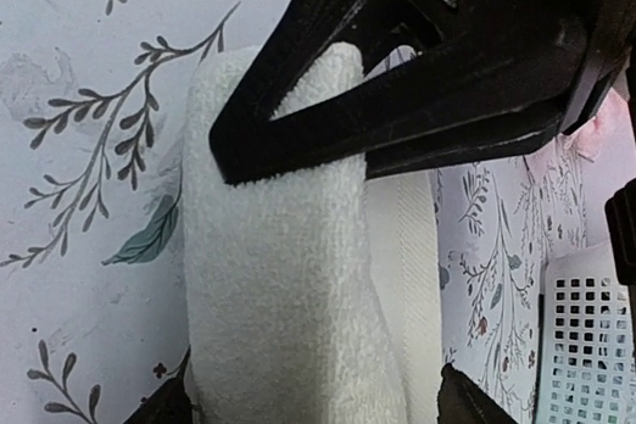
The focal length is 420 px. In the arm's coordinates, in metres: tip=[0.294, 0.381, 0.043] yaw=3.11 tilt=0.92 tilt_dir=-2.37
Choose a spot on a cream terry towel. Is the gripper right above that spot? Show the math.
Cream terry towel: at (301, 369)
Going straight down, the gripper lands at: (238, 369)
Offset right in the image ≈ -0.015 m (measured in the arm's xy plane; from this camera angle, the point appears right of the landing spot)
Offset up in the image ≈ 0.014 m
Image right, in the arm's axes = (cos(yaw), sin(yaw)) = (cos(3.11), sin(3.11)) = (-1.000, 0.032)
Image up, in the arm's axes = (-sin(yaw), cos(yaw)) = (-0.032, -1.000)
Move = offset right · image right + offset up · image up = -0.015 · (-1.000, 0.032) + 0.014 · (-0.032, -1.000) = (0.015, -0.014) m
Goal = tip + move = (0.294, 0.381) + (0.015, -0.014) = (0.309, 0.367) m
Distance to move = √(0.015² + (-0.014)²) = 0.021 m
Lined up (within 0.02 m)? 0.021 ≥ 0.02, so no
